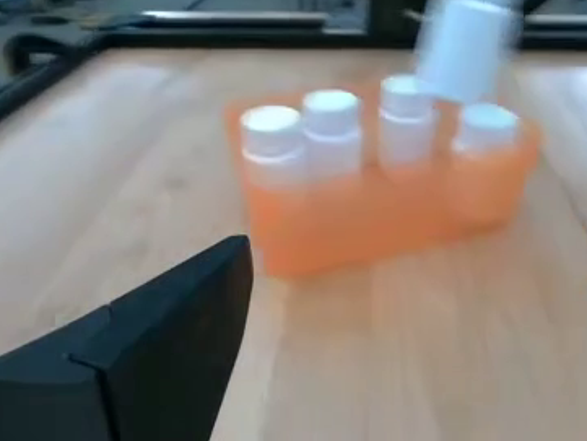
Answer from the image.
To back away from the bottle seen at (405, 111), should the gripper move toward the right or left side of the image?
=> Left.
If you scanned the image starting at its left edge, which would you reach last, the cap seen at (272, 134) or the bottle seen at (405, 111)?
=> The bottle.
